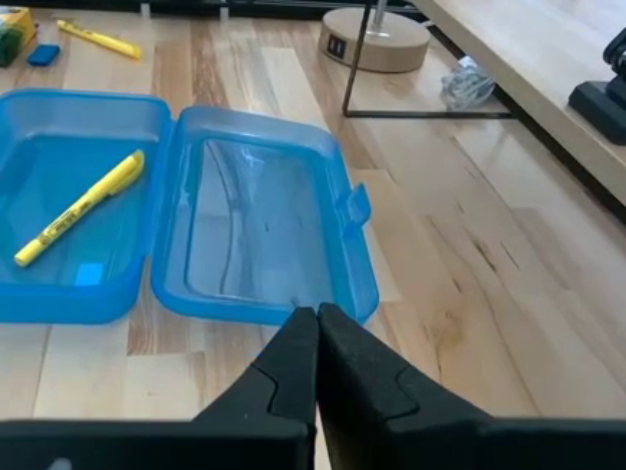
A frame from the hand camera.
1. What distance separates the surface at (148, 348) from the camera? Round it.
26 centimeters
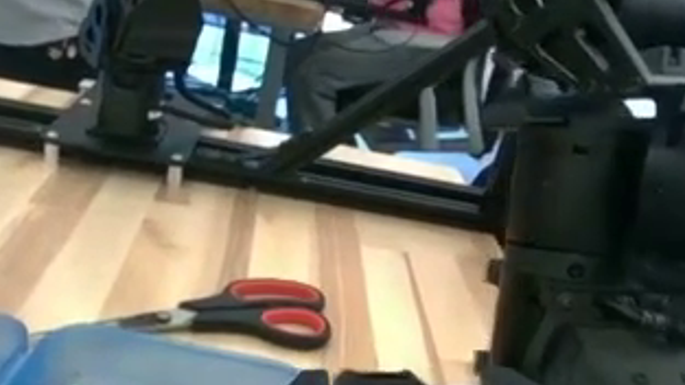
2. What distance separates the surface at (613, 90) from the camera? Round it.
24 centimeters
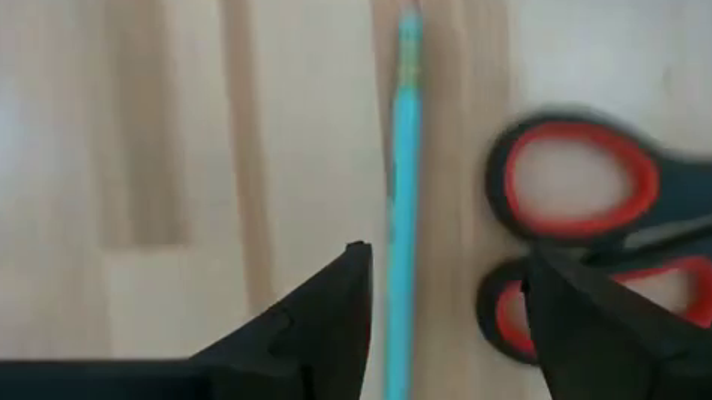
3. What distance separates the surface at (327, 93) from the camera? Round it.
14 centimeters
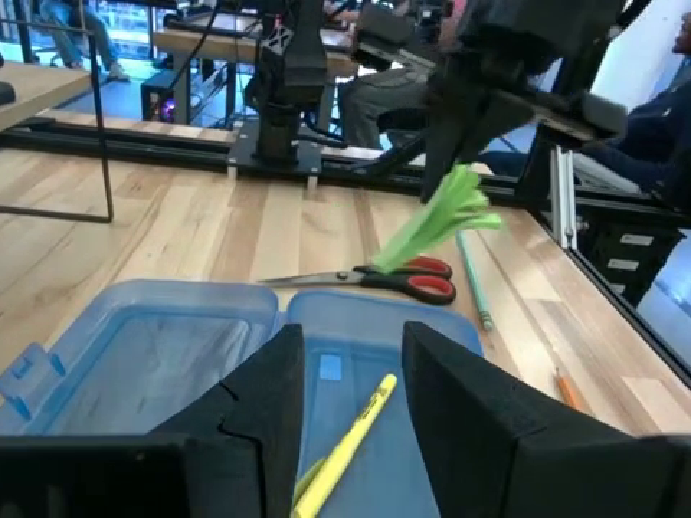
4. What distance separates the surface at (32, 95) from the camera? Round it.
31 centimeters
